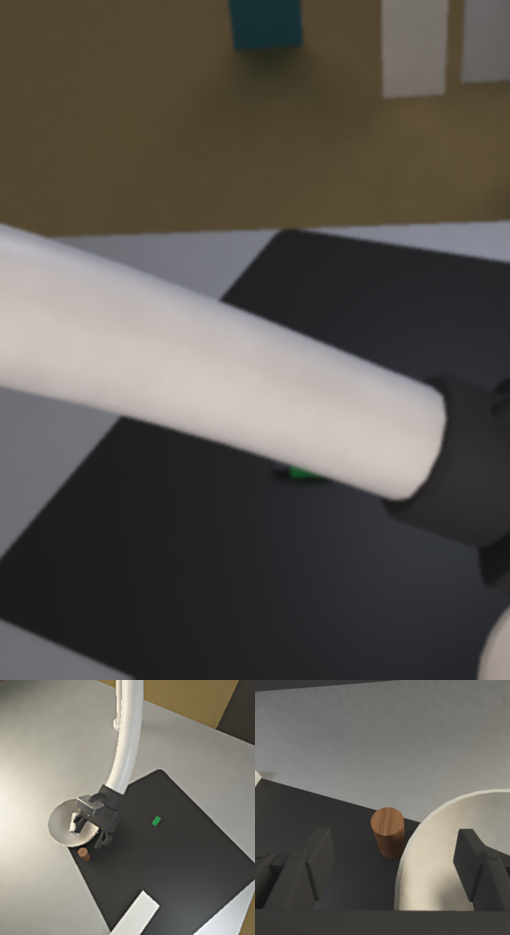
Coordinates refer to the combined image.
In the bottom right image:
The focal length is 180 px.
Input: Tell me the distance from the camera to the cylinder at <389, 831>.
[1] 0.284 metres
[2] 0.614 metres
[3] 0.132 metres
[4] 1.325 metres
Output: [3] 0.132 metres
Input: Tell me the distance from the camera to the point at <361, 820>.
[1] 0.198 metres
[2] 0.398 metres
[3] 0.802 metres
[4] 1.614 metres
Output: [1] 0.198 metres
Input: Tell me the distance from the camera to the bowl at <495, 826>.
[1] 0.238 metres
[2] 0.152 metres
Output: [2] 0.152 metres
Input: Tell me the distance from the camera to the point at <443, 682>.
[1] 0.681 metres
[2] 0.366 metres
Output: [2] 0.366 metres
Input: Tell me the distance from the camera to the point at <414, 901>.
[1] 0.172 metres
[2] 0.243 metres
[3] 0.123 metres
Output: [3] 0.123 metres
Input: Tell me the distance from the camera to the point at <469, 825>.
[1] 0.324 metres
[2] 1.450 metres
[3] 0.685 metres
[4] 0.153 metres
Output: [4] 0.153 metres
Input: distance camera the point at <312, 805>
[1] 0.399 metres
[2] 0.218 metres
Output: [2] 0.218 metres
